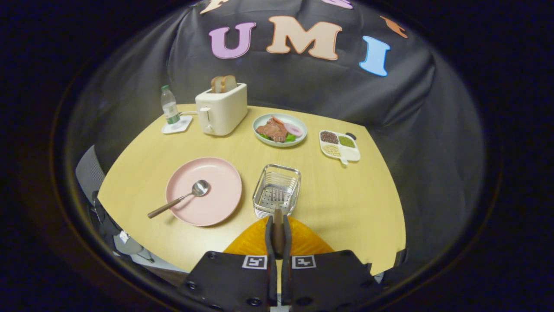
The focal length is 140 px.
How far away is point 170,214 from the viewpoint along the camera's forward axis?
9.90 inches

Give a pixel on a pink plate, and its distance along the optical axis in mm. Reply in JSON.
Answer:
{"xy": [218, 173], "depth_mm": 358}

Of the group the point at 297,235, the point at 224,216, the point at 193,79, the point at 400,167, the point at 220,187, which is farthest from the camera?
the point at 400,167

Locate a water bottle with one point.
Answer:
(169,106)

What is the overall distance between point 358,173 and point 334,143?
155 millimetres

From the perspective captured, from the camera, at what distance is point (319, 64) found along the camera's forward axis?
1.699 feet

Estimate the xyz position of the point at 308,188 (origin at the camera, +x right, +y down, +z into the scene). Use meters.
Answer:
(0.076, 0.081, 0.366)

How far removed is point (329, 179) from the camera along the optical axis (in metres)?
0.393

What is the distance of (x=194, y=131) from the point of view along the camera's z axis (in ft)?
1.598

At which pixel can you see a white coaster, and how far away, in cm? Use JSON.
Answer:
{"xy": [176, 125], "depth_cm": 47.7}

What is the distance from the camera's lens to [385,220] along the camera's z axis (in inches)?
11.69

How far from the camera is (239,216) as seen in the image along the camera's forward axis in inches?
11.43

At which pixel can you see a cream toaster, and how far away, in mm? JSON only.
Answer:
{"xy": [220, 108], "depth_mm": 384}

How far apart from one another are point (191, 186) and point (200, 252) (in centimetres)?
19.8

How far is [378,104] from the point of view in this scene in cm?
58.1

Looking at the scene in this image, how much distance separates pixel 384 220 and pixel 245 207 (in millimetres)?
401

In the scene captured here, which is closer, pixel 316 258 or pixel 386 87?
pixel 316 258

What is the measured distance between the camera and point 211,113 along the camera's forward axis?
1.274ft

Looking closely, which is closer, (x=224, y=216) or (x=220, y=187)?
(x=224, y=216)

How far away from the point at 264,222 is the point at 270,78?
759 mm

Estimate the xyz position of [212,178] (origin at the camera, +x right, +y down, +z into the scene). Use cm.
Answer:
(-17.9, 5.1, 34.4)

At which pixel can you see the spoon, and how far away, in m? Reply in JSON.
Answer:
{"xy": [181, 199], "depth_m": 0.269}

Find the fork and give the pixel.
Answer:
(278, 225)
